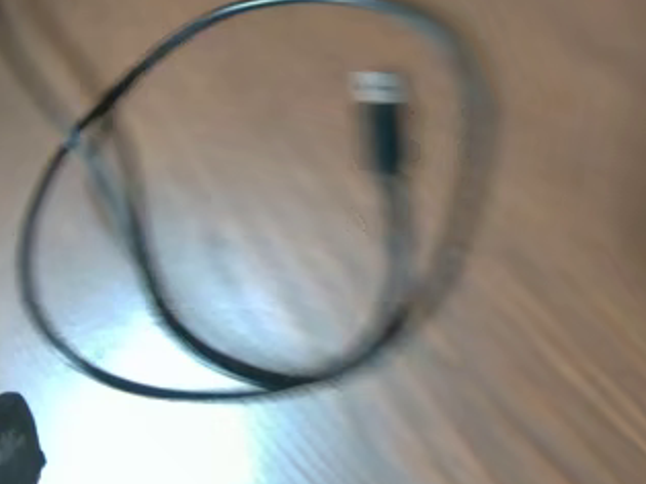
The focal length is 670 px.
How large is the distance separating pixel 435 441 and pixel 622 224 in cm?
11.1

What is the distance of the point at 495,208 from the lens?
10.35 inches

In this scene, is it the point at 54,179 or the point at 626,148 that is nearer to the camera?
the point at 626,148

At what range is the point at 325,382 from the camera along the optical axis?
0.913 feet

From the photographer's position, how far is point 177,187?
0.297 metres

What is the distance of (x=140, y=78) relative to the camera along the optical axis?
0.996 feet

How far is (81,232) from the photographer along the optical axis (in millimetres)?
309

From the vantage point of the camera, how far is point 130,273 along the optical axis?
302 millimetres

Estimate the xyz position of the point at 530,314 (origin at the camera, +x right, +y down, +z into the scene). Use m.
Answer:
(0.081, 0.028, 0.259)

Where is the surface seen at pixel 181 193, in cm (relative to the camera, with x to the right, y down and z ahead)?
(-6.3, -2.2, 29.7)

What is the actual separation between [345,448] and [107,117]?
0.181 m

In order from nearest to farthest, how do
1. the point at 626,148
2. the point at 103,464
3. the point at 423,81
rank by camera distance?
1. the point at 626,148
2. the point at 423,81
3. the point at 103,464

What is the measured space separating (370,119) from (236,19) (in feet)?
0.255

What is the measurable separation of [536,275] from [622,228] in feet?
0.121

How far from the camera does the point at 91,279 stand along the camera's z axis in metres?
0.307

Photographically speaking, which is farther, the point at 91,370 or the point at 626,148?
the point at 91,370

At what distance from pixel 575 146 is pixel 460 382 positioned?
0.103 m

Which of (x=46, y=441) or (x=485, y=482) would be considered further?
(x=46, y=441)

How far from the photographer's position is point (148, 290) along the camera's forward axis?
29.9cm

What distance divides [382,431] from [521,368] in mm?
61

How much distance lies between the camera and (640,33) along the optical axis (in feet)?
0.822

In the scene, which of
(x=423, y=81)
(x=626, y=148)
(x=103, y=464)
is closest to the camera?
(x=626, y=148)

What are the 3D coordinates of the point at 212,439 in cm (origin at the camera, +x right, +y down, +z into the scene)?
(-4.7, 8.5, 29.1)
